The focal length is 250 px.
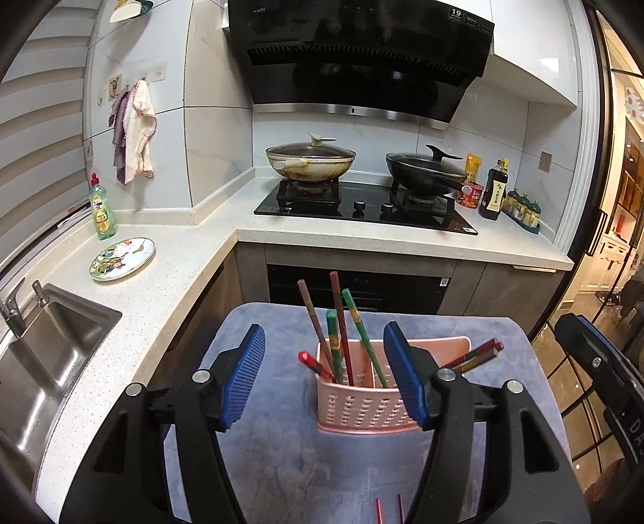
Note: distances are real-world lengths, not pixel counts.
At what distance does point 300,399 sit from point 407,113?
1.086 metres

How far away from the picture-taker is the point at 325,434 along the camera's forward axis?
0.943 feet

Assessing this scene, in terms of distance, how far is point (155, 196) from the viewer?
62.9 centimetres

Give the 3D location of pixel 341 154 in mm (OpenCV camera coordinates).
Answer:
(64, -362, 786)

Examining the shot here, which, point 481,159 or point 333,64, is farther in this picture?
point 481,159

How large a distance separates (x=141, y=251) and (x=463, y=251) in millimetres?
901

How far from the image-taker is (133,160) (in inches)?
19.70

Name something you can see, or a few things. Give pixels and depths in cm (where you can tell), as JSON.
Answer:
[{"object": "sink", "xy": [48, 343]}, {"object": "hob", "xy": [362, 206], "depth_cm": 76.9}, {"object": "grey cloth-covered table", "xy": [282, 464], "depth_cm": 24.4}, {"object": "pink perforated holder", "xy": [362, 407], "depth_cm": 24.1}]

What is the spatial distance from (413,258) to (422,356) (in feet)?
2.129

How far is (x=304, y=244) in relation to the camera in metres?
0.678

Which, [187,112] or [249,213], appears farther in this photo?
[249,213]

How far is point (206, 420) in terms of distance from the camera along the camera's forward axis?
0.057 meters

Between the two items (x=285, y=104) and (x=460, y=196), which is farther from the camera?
(x=460, y=196)

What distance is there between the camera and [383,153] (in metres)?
1.067

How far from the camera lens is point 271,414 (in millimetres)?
310

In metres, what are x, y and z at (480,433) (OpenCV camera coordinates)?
(0.247, 0.269, 0.257)

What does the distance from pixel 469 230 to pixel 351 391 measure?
741 mm

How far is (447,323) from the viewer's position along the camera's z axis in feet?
1.550
